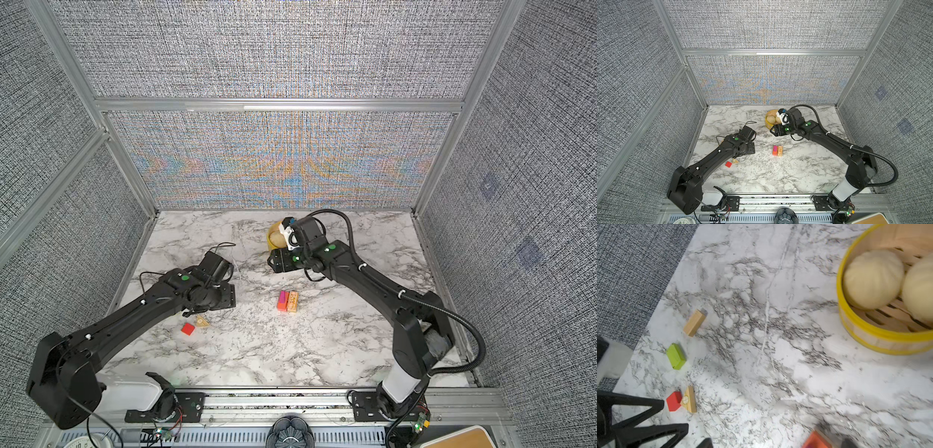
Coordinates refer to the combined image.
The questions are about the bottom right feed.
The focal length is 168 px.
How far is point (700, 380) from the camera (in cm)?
37.5
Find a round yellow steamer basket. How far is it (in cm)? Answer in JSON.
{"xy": [882, 344], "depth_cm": 22.0}
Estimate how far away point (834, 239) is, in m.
0.320
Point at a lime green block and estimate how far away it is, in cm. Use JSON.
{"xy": [676, 356], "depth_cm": 40.2}
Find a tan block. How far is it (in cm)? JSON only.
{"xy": [695, 323], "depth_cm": 40.3}
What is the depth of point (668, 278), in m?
0.571
